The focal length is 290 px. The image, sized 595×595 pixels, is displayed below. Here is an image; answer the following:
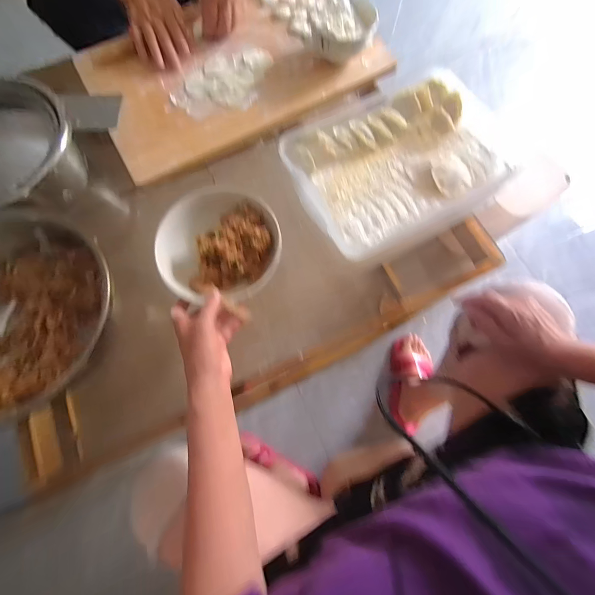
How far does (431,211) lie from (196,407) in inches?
16.07

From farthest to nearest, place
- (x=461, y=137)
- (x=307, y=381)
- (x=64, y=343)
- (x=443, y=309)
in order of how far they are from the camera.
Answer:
(x=443, y=309) > (x=307, y=381) > (x=461, y=137) > (x=64, y=343)

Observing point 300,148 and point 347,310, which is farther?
point 347,310

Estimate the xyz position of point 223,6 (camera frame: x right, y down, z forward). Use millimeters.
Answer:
(-143, -562, 567)

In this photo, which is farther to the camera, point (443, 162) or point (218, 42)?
point (218, 42)

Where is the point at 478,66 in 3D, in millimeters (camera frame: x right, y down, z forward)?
(777, -987, 1257)

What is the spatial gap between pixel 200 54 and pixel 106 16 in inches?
10.86

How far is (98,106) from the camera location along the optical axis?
1.921 feet

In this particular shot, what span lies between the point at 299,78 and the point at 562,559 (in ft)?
2.415

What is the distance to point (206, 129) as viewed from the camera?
0.564 m

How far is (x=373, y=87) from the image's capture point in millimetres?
610

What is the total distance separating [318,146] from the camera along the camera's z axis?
0.441m

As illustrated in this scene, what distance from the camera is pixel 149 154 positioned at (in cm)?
53.6

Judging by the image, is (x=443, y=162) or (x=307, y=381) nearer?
(x=443, y=162)

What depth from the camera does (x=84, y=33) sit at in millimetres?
668

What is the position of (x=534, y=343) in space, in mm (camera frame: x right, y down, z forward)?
(293, 57, 363)

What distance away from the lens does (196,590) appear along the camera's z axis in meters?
0.267

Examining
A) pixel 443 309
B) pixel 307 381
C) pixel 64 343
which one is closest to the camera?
pixel 64 343

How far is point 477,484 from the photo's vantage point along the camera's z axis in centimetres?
26.4

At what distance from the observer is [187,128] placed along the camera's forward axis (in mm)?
560

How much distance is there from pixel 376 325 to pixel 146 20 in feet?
2.867

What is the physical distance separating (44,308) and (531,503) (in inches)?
23.78

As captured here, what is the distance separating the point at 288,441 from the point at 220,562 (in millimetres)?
535
